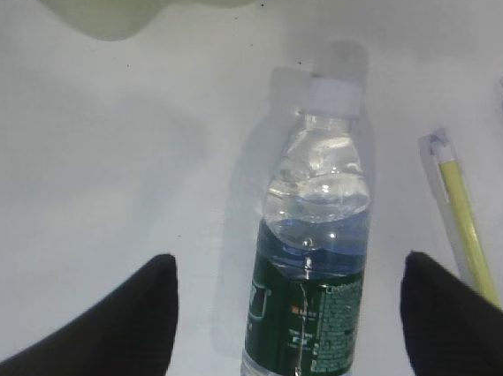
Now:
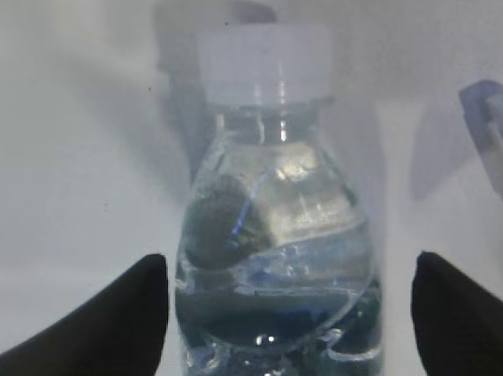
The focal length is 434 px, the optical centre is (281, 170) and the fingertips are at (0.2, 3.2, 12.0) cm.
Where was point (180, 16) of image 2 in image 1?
[284, 76]
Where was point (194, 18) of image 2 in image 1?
[291, 78]
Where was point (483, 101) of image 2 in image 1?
[429, 144]
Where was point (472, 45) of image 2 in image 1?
[426, 115]
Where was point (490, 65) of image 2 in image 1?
[433, 126]
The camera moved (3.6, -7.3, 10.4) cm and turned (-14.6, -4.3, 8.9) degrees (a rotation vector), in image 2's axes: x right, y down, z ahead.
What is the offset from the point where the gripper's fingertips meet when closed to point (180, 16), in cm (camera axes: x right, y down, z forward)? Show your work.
Match in image 1: (284, 76)
Lens distortion: small
Without the rotation = (284, 76) rotated by (14.6, 4.3, -8.9) degrees = (293, -51)
Disparity in x = 293 - 180 = 113 px
Pixels from centre = 293 - 281 = 12 px
Depth = (focal length × move right - pixels from centre × move ahead) / disparity = (434 × 3.6 - 12 × 10.4) / 113 = (1562.4 - 124.8) / 113 = 1437.6 / 113 = 12.7 cm
Right of the camera = (x - centre x) × depth / focal length = (180 - 281) × 12.7 / 434 = -3.0 cm
Down from the camera = (y - centre y) × depth / focal length = (16 - 170) × 12.7 / 434 = -4.5 cm
From the fingertips = (right, down, depth) - fingertips = (-3.0, -4.5, 12.7) - (0.2, 3.2, 12.0) = (-3.2, -7.7, 0.7) cm
Between the fingers? no
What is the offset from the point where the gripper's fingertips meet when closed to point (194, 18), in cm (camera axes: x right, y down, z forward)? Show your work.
Match in image 1: (291, 78)
Lens distortion: small
Without the rotation = (291, 78) rotated by (14.6, 4.3, -8.9) degrees = (301, -50)
Disparity in x = 301 - 194 = 107 px
Pixels from centre = 301 - 281 = 20 px
Depth = (focal length × move right - pixels from centre × move ahead) / disparity = (434 × 3.6 - 20 × 10.4) / 107 = (1562.4 - 208) / 107 = 1354.4 / 107 = 12.7 cm
Right of the camera = (x - centre x) × depth / focal length = (194 - 281) × 12.7 / 434 = -2.5 cm
Down from the camera = (y - centre y) × depth / focal length = (18 - 170) × 12.7 / 434 = -4.4 cm
From the fingertips = (right, down, depth) - fingertips = (-2.5, -4.4, 12.7) - (0.2, 3.2, 12.0) = (-2.7, -7.6, 0.7) cm
Between the fingers? no
